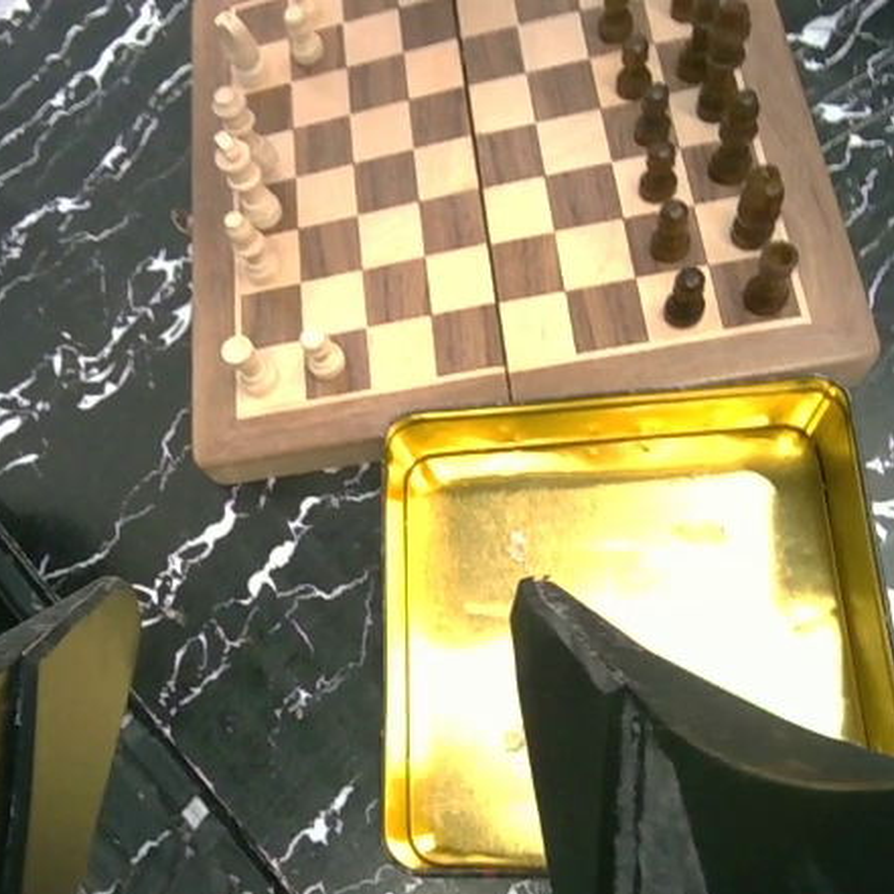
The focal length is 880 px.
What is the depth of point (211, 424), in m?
0.400
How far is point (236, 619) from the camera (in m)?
0.393
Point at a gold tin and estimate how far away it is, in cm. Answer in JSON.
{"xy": [669, 497], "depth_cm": 35.8}
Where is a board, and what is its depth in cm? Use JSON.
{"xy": [461, 234], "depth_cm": 39.8}
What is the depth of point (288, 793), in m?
0.363
